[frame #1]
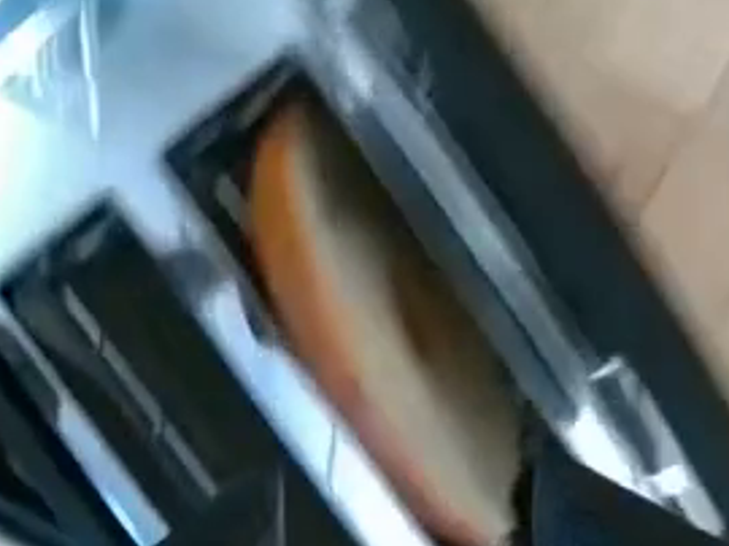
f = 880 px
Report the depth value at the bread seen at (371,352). 0.170m
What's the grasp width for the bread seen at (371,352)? 0.032m
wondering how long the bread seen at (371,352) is 0.089m
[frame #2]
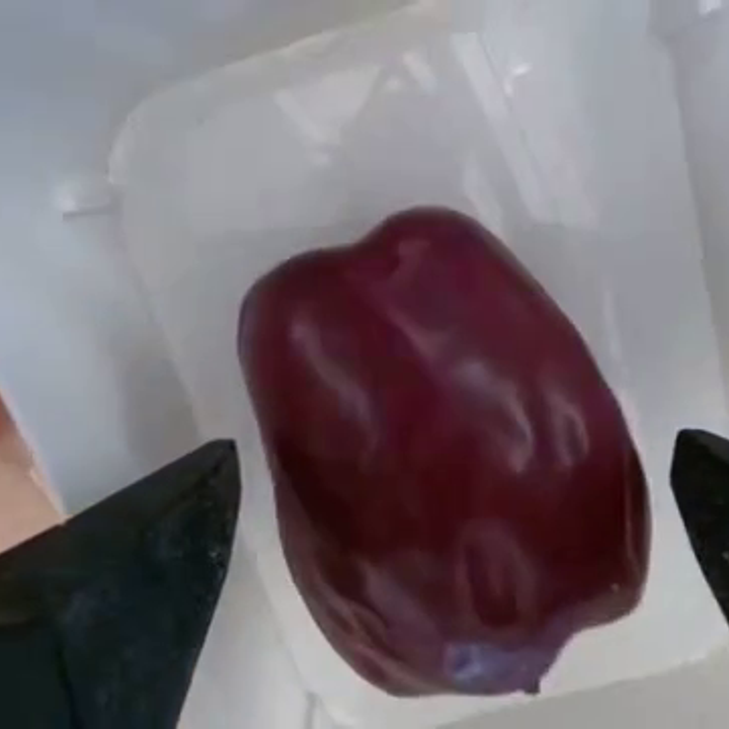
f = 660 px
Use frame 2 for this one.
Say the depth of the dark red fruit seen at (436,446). 0.099m
